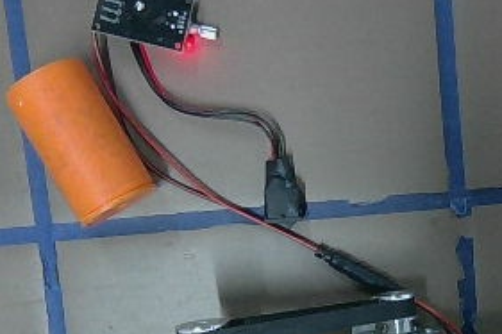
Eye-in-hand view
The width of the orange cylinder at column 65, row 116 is 4.3 cm.
